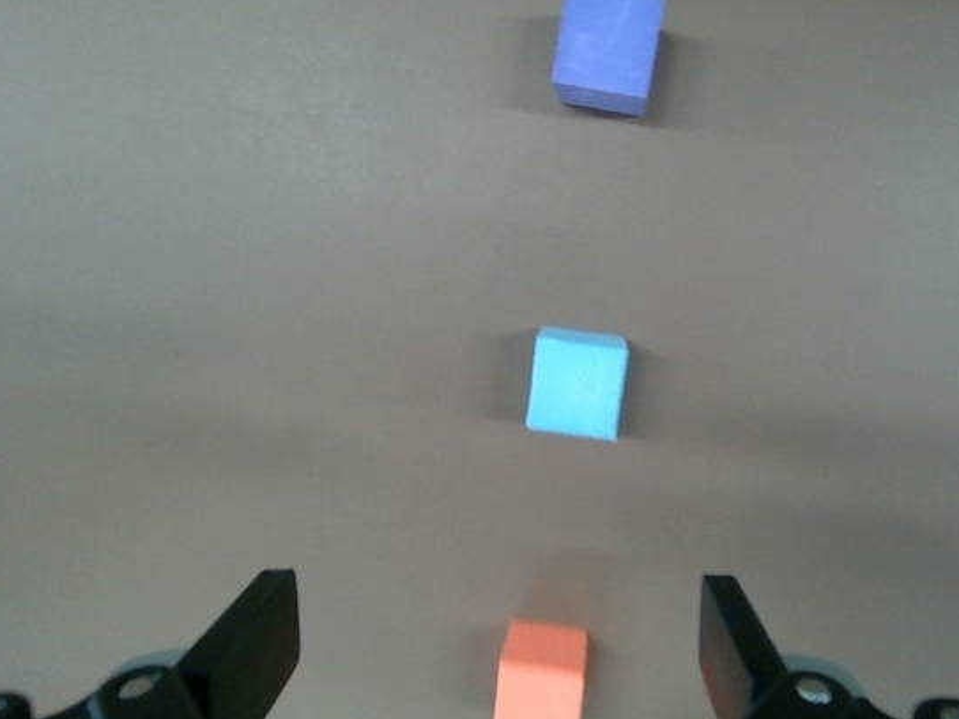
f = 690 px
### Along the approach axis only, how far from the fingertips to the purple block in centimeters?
27.7

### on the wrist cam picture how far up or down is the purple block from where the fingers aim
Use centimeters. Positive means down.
-20.7

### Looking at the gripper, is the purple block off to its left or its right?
right

